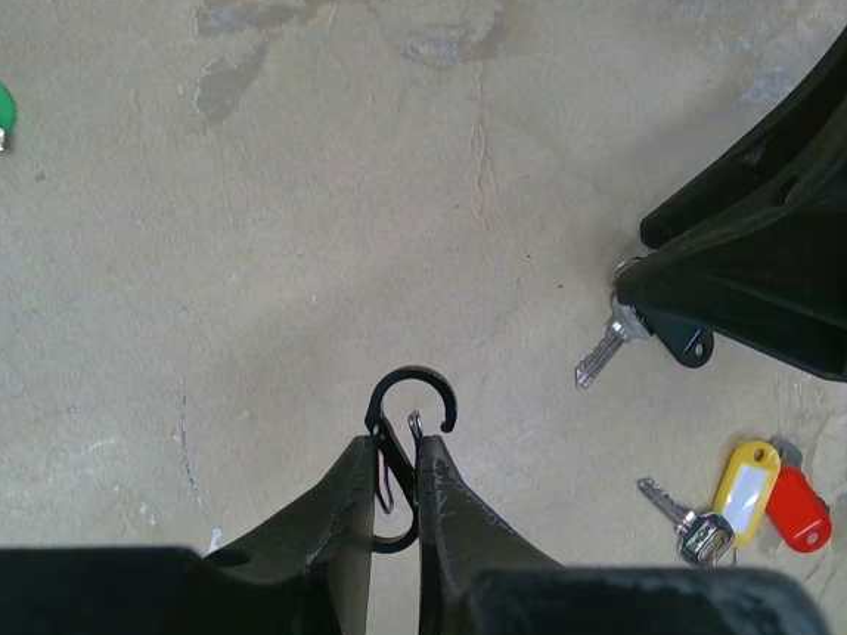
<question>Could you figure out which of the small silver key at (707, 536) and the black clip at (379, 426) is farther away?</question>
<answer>The small silver key</answer>
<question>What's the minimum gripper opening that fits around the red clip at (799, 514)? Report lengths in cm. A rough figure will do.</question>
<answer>2 cm</answer>
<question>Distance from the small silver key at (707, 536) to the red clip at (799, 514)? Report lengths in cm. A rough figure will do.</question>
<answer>5 cm</answer>
